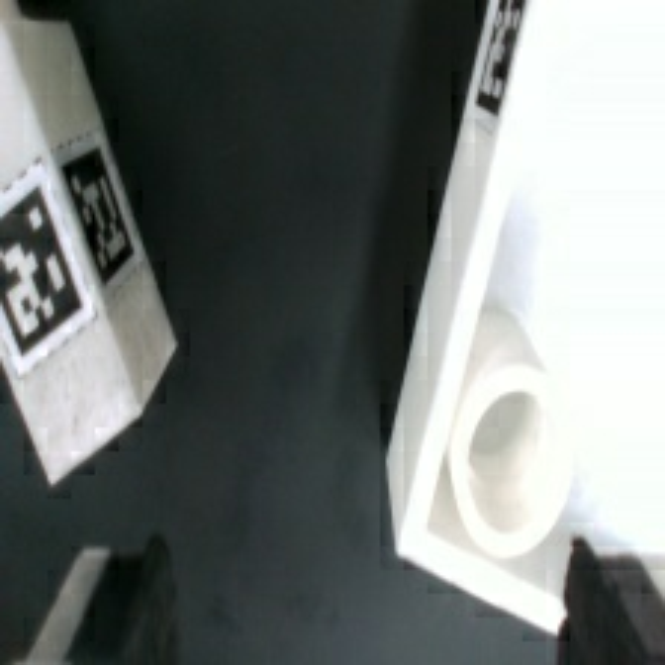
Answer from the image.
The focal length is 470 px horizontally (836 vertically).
Which is the far one, the point at (378, 93) or the point at (387, 479)?
the point at (387, 479)
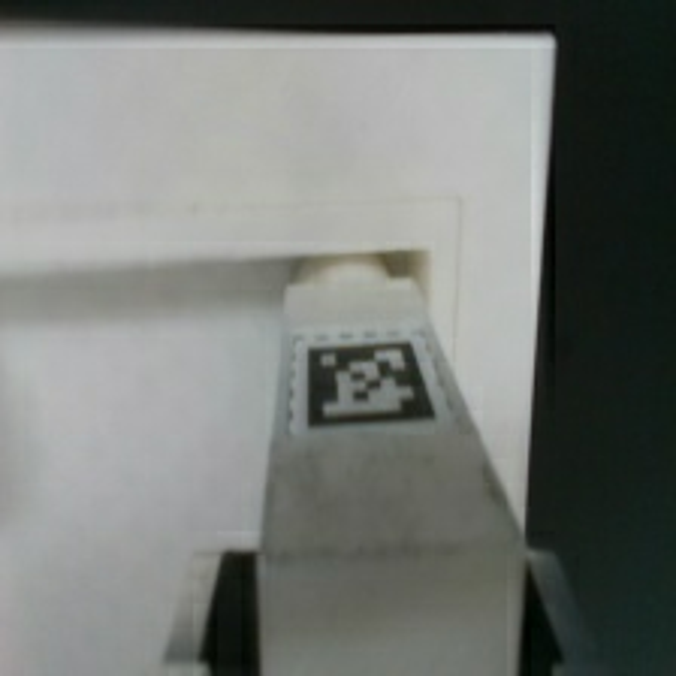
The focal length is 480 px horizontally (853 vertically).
Which is the far one, the point at (454, 306) or the point at (599, 297)?
the point at (599, 297)
